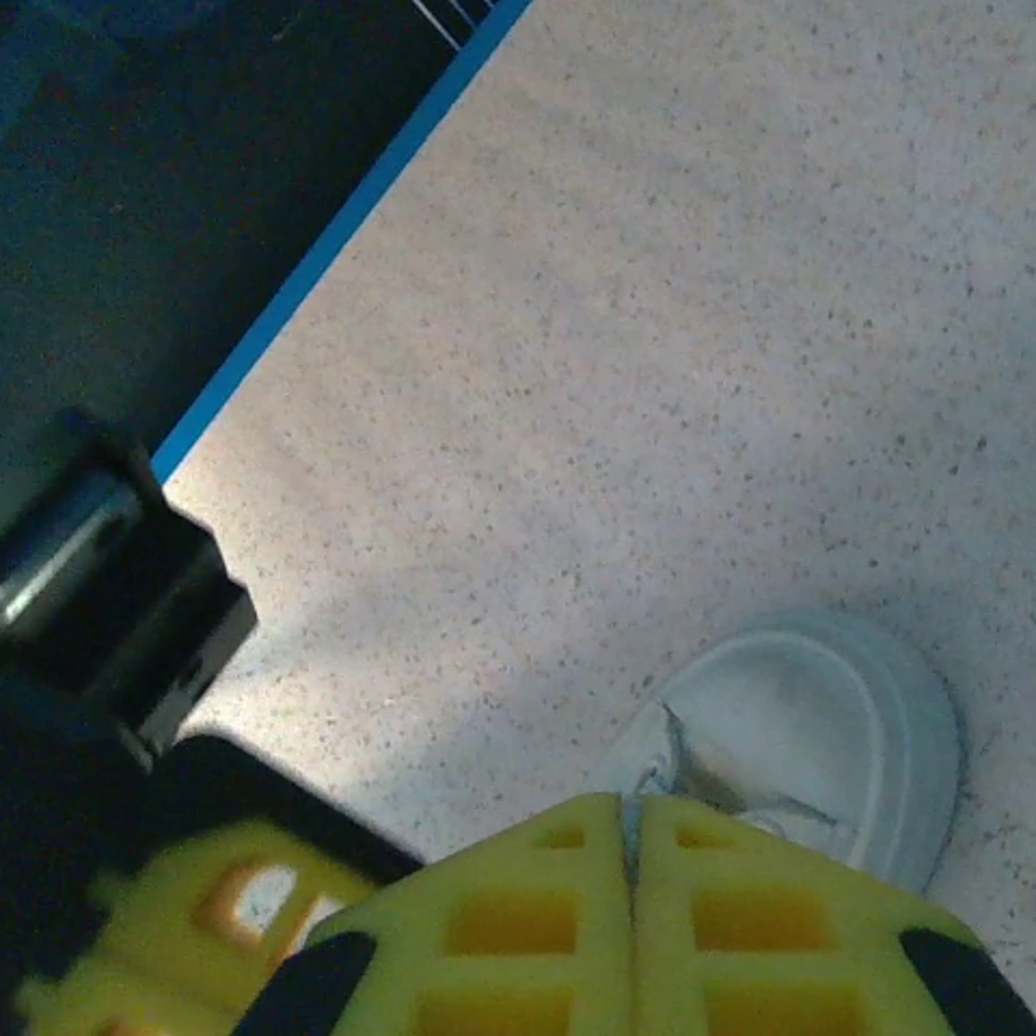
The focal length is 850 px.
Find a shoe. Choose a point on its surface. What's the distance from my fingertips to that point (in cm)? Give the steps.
Where the fingertips would meet: pixel (635, 840), depth ≈ 9.3 cm
Shoe: pixel (808, 728), depth ≈ 22.2 cm
Ahead = object depth - fingertip depth = 22.2 - 9.3 = 12.9 cm
Right of the fingertips ≈ 4.7 cm
Down from the fingertips ≈ 1.8 cm
Distance = √(ahead² + right² + down²) = √(12.9² + 4.7² + 1.8²) = 13.8 cm
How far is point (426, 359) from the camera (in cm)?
46.2
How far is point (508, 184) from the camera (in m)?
0.480
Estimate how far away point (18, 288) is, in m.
0.530
